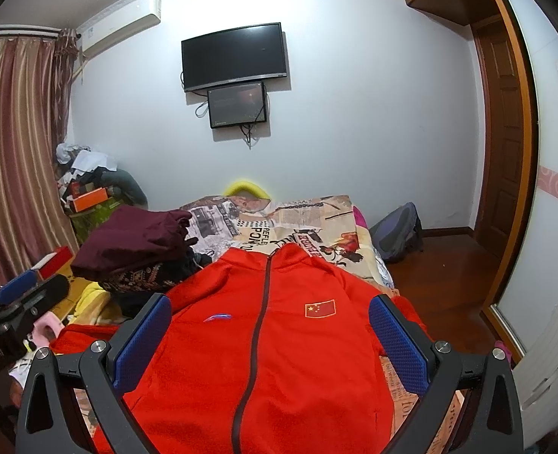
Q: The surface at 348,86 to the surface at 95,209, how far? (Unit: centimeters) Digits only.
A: 198.3
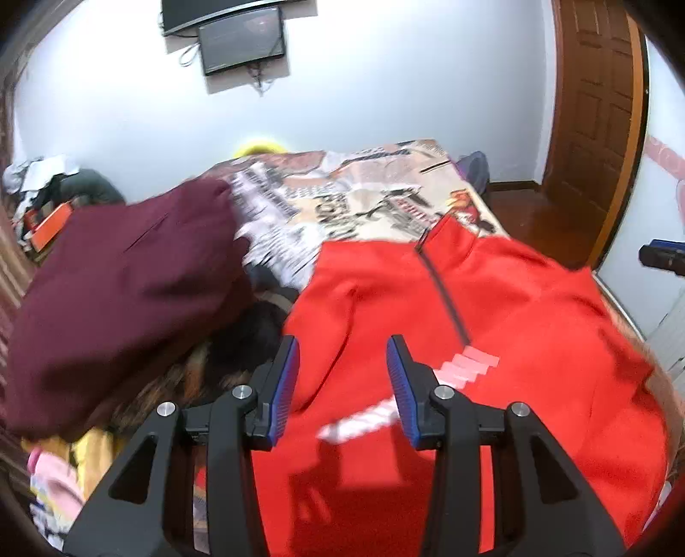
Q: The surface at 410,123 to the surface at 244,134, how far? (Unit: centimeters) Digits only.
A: 90.2
